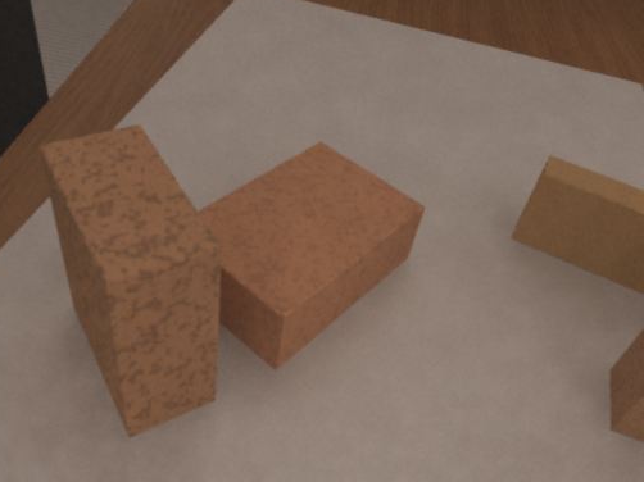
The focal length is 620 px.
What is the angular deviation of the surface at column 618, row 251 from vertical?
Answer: 0 deg
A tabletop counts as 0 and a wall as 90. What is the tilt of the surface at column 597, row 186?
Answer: 1 deg
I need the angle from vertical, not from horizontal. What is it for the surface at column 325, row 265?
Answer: 90 deg
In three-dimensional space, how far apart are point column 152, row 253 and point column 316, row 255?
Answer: 11.2 cm
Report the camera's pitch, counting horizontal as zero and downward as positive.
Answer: 44 deg
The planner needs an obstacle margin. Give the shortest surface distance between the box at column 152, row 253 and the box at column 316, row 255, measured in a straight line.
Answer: 1.0 cm
